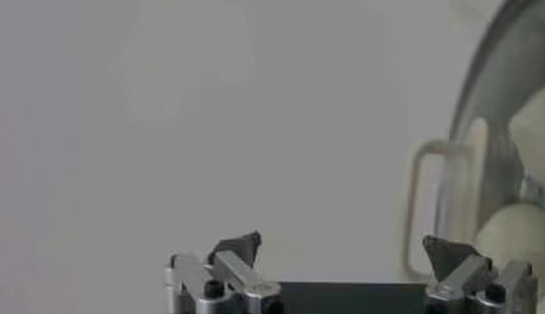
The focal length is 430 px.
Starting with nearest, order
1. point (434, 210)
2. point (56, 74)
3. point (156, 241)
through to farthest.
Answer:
1. point (434, 210)
2. point (156, 241)
3. point (56, 74)

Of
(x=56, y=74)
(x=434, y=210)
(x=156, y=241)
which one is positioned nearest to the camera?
(x=434, y=210)

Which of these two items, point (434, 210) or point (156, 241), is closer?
point (434, 210)

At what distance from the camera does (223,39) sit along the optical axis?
688mm

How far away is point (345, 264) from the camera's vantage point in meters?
0.596

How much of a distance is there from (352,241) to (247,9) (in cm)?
39.9

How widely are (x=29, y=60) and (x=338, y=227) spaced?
556 millimetres

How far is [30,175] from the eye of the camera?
27.50 inches

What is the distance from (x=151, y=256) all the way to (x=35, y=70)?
352 millimetres

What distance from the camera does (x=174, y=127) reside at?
0.683 metres

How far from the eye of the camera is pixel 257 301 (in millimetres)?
154

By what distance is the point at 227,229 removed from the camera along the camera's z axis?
0.639m

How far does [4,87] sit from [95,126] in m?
0.165

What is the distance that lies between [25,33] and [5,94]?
0.102 m

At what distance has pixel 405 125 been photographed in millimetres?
625

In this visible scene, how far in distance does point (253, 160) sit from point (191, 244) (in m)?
0.151

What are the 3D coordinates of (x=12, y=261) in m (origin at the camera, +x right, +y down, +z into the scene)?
(-0.377, 0.152, 0.680)

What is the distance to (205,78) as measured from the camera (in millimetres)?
686

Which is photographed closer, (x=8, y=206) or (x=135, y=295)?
(x=135, y=295)

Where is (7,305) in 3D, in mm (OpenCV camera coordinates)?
(-375, 211, 667)

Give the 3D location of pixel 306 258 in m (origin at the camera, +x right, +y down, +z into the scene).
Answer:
(0.050, 0.143, 0.606)

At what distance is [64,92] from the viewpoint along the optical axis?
71.0cm

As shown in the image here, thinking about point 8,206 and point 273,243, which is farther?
point 8,206
